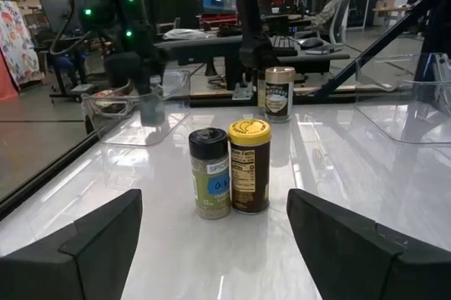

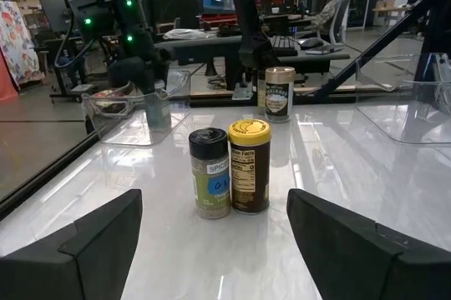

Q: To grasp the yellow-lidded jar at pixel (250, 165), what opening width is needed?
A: 4 centimeters
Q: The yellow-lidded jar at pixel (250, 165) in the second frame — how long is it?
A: 12 centimeters
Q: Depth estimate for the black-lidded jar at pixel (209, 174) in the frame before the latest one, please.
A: 31 centimeters
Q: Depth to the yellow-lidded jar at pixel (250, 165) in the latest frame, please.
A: 31 centimeters
